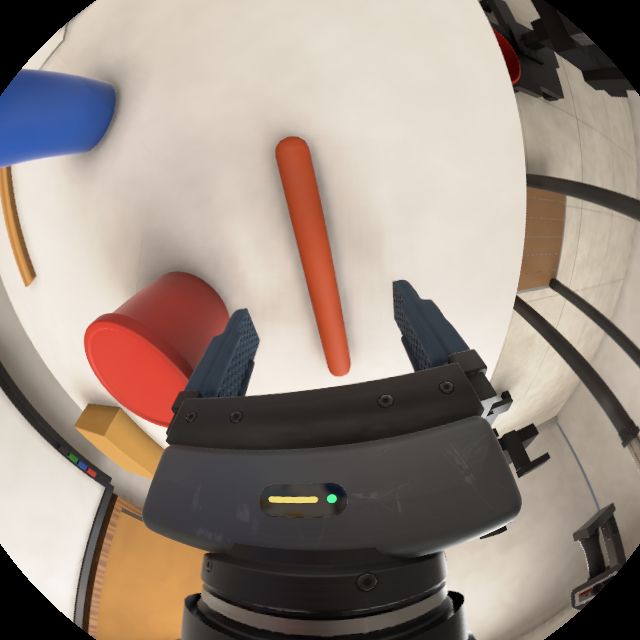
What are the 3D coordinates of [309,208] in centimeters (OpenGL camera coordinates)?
(-0.6, 6.8, -13.3)

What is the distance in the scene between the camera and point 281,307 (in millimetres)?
194

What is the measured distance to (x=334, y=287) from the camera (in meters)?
0.165

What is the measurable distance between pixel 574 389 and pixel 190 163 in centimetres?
394.7

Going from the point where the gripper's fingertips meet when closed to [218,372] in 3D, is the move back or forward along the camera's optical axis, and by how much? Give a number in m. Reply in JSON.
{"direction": "back", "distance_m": 0.054}

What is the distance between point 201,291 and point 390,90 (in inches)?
8.11

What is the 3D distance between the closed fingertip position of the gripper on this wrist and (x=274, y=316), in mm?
60

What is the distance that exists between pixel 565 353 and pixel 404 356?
77.0 centimetres

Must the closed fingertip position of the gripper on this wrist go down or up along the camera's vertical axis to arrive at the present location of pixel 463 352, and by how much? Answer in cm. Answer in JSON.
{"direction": "down", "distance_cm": 1.7}

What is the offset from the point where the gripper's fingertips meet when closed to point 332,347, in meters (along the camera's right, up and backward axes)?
(0.009, -0.027, -0.036)

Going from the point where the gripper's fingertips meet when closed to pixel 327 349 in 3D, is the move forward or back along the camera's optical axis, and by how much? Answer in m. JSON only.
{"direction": "forward", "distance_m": 0.039}

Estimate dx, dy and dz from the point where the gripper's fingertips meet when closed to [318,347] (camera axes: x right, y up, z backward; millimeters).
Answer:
(-2, -30, -63)

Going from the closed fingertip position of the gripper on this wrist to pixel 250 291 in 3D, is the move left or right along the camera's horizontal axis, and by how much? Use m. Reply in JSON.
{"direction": "left", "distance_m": 0.058}

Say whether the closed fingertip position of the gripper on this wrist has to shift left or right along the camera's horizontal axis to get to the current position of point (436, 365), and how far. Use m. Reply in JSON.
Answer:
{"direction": "right", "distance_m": 0.043}

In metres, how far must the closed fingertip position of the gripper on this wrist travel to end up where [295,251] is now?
0.052

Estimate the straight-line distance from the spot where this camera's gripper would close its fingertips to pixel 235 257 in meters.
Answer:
0.081

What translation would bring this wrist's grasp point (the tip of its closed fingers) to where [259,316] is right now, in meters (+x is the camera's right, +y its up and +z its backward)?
(-0.053, -0.002, -0.045)

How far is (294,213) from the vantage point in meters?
0.136

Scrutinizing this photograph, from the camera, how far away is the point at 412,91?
10.0 cm

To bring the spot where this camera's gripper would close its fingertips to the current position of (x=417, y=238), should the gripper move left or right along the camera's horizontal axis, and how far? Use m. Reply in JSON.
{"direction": "right", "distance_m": 0.073}
